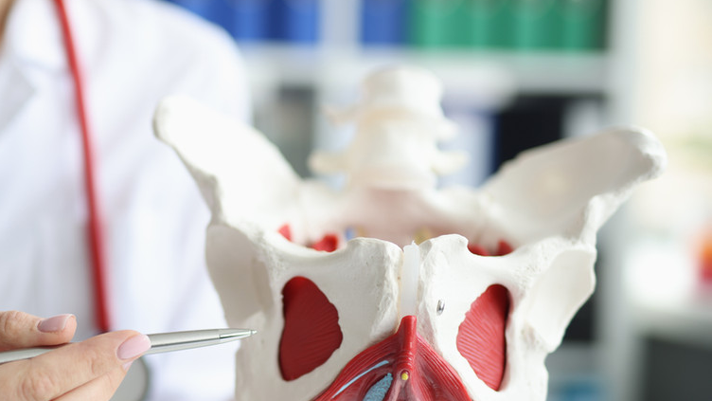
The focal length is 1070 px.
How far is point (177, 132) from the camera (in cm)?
54.0
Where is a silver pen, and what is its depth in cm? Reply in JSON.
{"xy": [156, 348], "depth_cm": 50.5}
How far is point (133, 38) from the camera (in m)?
0.799
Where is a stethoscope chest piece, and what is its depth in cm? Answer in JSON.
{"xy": [131, 390], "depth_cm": 65.6}
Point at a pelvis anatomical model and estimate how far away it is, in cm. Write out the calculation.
Position in the image: (401, 266)
Edge pixels: (208, 263), (591, 270)
Size in the image = sqrt((591 - 208)^2 + (270 - 263)^2) = 383 px
Real size ≈ 19.1 cm
Depth = focal length * real size / size in the image = 1070 * 19.1 / 383 = 53.4 cm
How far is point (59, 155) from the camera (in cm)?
75.9
